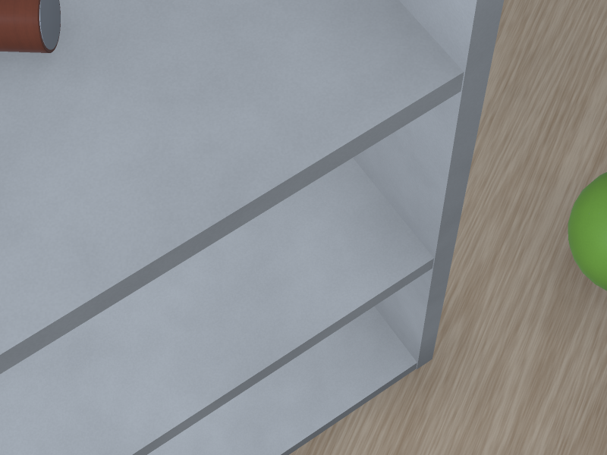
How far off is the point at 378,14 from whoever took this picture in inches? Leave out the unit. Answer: 12.4
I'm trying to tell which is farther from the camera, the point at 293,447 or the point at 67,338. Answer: point at 293,447
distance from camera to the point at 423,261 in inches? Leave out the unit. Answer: 16.7
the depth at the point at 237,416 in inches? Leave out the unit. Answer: 21.1
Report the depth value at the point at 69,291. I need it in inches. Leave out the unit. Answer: 11.0
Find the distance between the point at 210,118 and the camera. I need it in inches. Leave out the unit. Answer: 11.9
